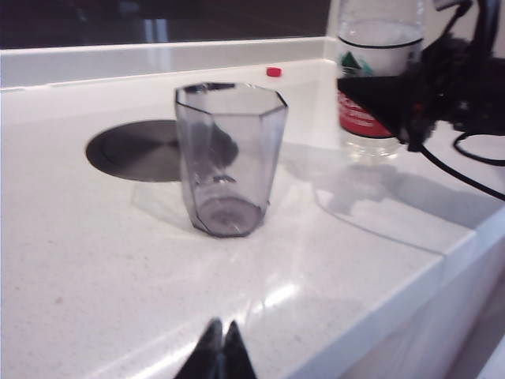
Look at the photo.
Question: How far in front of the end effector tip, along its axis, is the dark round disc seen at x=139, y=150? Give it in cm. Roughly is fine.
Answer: approx. 31 centimeters

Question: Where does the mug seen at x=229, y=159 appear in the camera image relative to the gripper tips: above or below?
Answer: above

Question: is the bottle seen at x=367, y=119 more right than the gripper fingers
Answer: yes

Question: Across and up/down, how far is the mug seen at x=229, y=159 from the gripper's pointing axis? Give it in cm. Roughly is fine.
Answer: 1 centimeter to the left, 2 centimeters down

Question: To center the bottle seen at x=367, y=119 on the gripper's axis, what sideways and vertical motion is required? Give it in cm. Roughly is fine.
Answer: 11 centimeters to the right, 3 centimeters down

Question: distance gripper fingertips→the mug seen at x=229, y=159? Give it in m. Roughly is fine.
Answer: approx. 0.17 meters

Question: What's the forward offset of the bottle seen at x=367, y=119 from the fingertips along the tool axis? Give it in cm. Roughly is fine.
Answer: approx. 27 centimeters

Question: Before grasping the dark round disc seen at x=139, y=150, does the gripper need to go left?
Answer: yes

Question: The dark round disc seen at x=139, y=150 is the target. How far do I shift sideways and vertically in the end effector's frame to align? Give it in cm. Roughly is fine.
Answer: 13 centimeters to the left, 8 centimeters down

